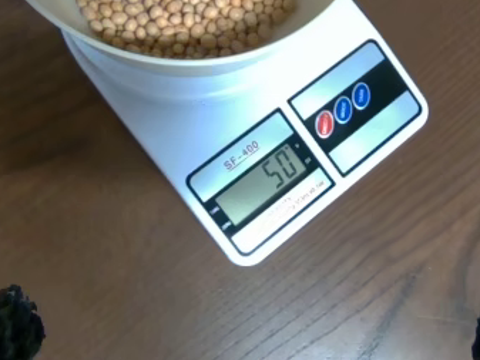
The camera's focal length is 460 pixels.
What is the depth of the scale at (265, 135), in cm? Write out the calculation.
Physical size ≈ 15.0 cm
Edges: (151, 156), (352, 2)
Size in the image = √((352 - 151)² + (156 - 2)²) = 253 px
Distance from the camera = focal length · physical size / size in the image = 460 · 15.0 / 253 = 27.3 cm
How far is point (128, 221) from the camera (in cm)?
26.2
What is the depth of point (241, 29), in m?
0.243
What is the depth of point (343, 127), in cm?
27.1
